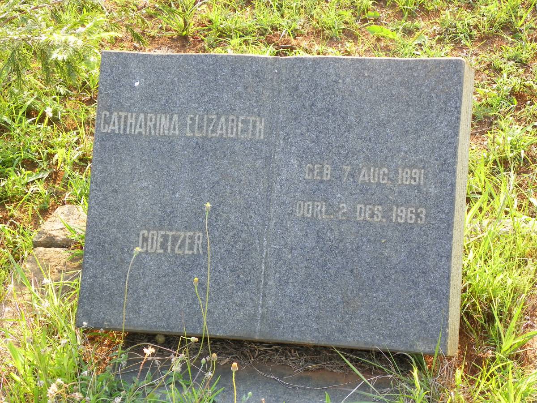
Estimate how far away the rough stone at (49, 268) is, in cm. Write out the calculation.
Endpoints: (25, 268), (81, 258)
Physical size ≈ 10.5 cm
Apparent size = √((81 − 25)² + (268 − 258)²) = 57 px
Focal length ≈ 1240 px
Distance = focal length × physical size / apparent size = 1240 × 10.5 / 57 = 228.4 cm
